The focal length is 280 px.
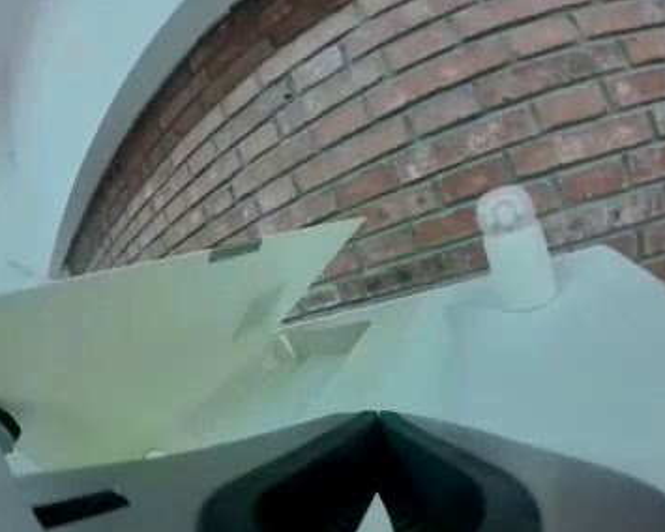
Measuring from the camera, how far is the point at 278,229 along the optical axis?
23.75 inches

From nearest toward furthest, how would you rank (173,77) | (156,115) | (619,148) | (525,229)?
(525,229)
(619,148)
(173,77)
(156,115)

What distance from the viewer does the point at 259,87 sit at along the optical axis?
529 millimetres

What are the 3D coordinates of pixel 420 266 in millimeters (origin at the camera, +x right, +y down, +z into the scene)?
(153, 1, 476)

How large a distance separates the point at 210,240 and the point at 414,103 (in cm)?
57.5

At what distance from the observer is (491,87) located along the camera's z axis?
340mm

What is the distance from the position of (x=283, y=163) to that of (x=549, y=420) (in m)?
0.57

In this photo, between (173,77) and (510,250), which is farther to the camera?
(173,77)

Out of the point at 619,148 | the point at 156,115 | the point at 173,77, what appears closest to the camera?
the point at 619,148

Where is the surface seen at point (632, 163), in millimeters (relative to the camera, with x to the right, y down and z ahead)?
(429, -159, 262)

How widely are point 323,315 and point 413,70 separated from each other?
0.50 meters

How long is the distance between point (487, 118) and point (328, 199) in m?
0.31

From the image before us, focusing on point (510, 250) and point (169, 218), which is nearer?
point (510, 250)

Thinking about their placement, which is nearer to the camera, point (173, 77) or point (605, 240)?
point (605, 240)

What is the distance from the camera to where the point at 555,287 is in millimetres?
255

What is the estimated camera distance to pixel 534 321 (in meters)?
0.24

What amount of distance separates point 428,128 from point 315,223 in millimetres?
271

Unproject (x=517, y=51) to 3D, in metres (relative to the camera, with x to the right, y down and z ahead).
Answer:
(0.258, -0.324, 0.303)

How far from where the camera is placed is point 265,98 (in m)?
0.53

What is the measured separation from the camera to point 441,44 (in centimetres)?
35.4

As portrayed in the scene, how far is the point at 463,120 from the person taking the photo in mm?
375

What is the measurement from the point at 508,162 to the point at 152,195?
3.036 ft

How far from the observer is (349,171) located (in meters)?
0.49
